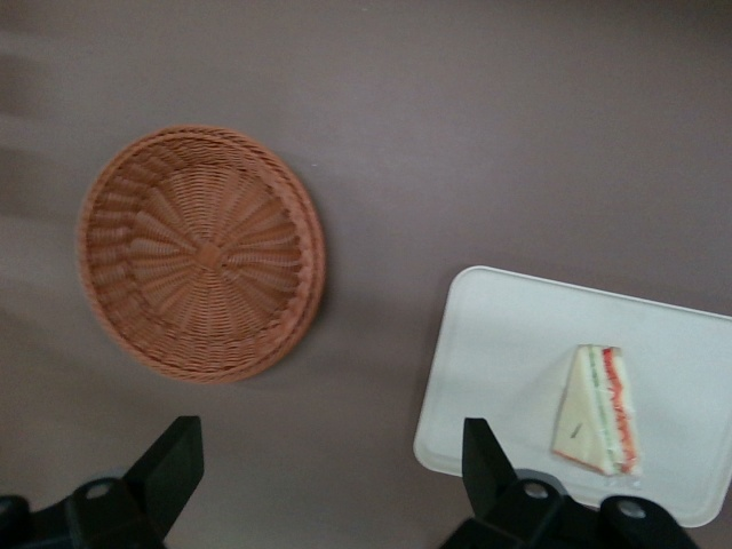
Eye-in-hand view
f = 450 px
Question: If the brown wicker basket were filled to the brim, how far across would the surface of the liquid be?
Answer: Around 27.3 centimetres.

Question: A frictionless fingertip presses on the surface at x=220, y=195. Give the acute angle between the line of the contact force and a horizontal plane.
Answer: Around 87 deg.

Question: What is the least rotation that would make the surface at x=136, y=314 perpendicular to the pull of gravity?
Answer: Around 54 deg.

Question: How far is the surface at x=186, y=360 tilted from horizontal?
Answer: Around 51 deg.

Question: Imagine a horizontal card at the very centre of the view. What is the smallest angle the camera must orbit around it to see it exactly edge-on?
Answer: Around 81 deg.

